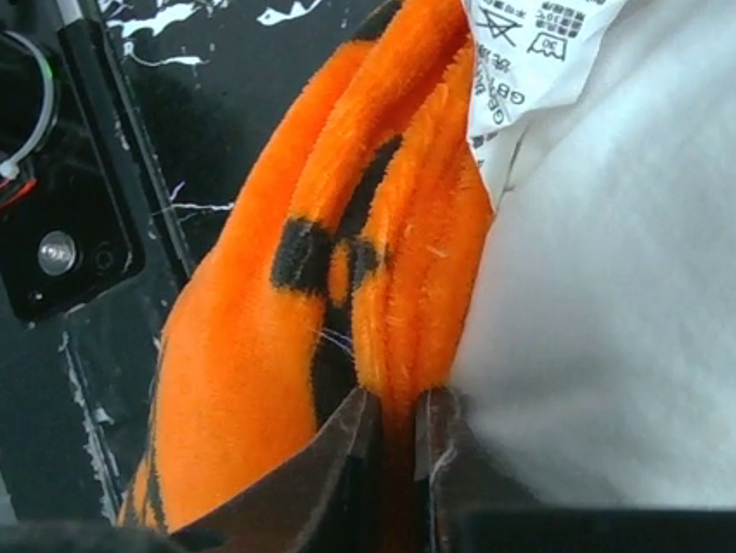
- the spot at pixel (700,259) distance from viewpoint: 13.8cm
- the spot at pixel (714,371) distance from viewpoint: 13.3cm
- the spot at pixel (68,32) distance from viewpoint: 37.3cm
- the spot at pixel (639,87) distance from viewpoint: 15.1cm
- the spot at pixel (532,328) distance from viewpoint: 14.7cm
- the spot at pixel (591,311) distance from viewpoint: 14.4cm
